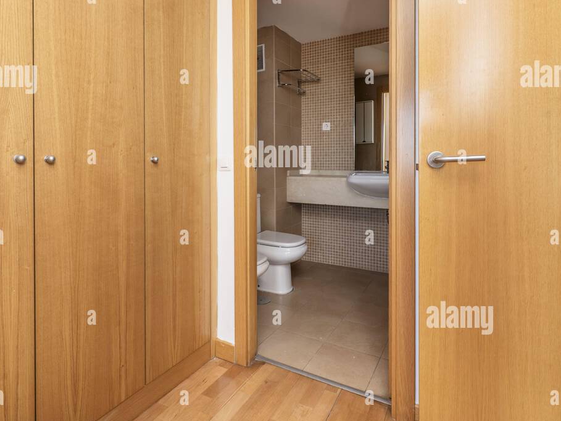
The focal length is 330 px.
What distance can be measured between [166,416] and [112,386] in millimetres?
255

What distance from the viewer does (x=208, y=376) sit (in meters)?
1.64

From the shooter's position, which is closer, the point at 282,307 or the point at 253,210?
the point at 253,210

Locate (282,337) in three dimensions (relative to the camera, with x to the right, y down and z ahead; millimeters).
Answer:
(14, 738, 1992)

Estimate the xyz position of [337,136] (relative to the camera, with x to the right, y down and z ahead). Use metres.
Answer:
(0.57, -0.75, 3.21)

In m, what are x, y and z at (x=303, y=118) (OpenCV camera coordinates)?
(0.24, -0.97, 3.37)

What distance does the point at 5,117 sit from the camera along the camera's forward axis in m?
0.91

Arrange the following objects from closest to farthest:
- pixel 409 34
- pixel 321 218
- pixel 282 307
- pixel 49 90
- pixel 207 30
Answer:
pixel 49 90 < pixel 409 34 < pixel 207 30 < pixel 282 307 < pixel 321 218

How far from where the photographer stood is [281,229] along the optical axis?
3.16 m

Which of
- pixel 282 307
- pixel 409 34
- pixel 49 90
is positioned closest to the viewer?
pixel 49 90

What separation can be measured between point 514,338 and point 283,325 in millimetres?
1331

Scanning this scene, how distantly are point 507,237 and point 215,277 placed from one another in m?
1.32

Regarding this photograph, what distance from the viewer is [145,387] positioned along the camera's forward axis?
141 cm

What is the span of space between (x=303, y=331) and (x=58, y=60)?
1814 mm

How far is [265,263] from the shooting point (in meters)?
2.27

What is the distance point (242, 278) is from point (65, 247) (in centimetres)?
84

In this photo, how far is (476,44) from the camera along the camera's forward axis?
3.35 ft

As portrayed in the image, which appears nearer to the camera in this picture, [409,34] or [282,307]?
[409,34]

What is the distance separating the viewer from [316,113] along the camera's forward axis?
3.30m

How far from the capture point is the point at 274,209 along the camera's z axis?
307 cm

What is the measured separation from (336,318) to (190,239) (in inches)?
45.8

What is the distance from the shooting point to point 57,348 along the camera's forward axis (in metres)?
1.09

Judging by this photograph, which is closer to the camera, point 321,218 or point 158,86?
point 158,86
